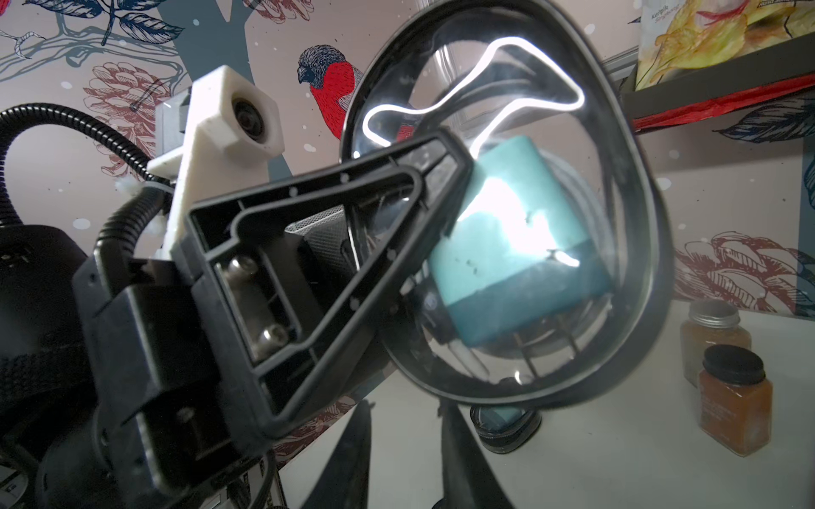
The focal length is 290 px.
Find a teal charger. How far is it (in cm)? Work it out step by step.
Location: (516, 266)
Edges: (471, 176), (540, 319)
Size in the image = √((540 - 471)² + (319 - 176)²) = 159 px
Actual size ≈ 3.9 cm
Depth = focal length × actual size / size in the image = 290 × 3.9 / 159 = 7.1 cm
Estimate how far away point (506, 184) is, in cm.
7.5
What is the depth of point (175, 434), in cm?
6.6
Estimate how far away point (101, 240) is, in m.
0.088
